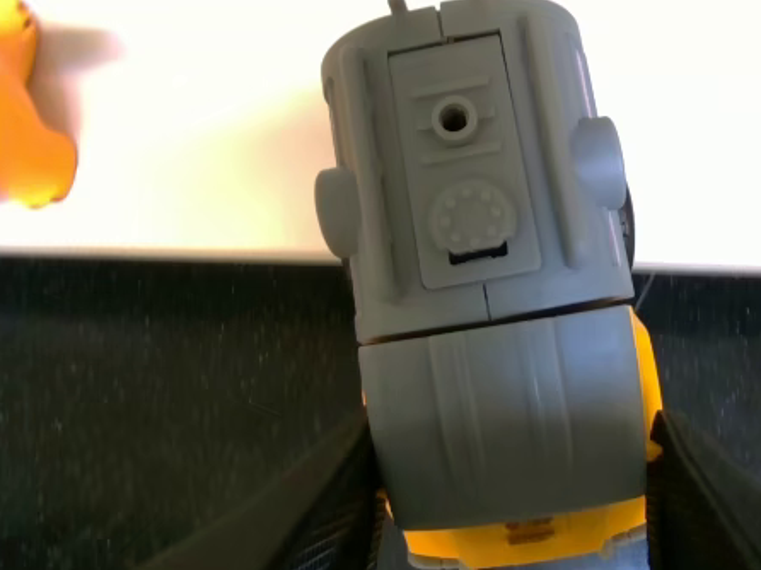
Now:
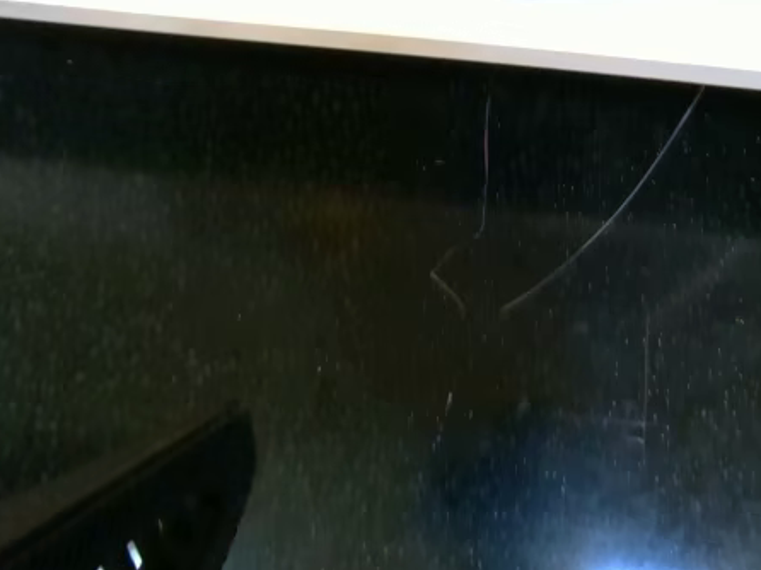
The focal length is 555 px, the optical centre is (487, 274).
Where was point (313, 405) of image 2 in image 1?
out of view
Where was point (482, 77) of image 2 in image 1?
hidden
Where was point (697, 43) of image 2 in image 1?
[675, 236]
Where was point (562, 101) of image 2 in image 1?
hidden
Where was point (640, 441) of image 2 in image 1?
out of view
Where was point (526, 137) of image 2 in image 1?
hidden
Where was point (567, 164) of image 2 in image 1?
hidden
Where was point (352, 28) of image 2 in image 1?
[275, 247]
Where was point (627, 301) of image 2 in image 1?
hidden
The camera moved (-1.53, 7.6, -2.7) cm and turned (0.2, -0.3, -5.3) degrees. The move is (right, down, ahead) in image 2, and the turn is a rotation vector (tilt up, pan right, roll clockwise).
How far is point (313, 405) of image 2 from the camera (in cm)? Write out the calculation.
Same point in image 1: out of view, so can't triangulate
Depth by eye ≈ 25.6 cm
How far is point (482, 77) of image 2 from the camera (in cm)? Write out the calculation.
Same point in image 1: hidden, so can't triangulate
Depth by eye ≈ 29.7 cm
